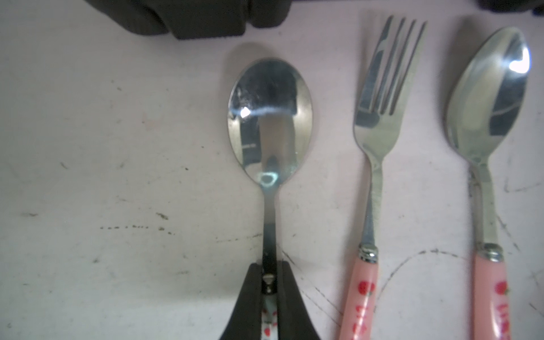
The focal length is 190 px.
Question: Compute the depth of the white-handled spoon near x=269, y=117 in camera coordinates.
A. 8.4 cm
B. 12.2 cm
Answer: A. 8.4 cm

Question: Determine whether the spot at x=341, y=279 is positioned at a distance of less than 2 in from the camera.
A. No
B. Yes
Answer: A. No

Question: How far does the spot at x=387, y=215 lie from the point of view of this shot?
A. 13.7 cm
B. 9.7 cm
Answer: B. 9.7 cm

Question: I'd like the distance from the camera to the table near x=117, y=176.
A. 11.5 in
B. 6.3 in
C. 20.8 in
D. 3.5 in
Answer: D. 3.5 in

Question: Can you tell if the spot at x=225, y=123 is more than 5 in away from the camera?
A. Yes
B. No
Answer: B. No

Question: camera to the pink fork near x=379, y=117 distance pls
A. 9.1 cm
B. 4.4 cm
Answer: A. 9.1 cm

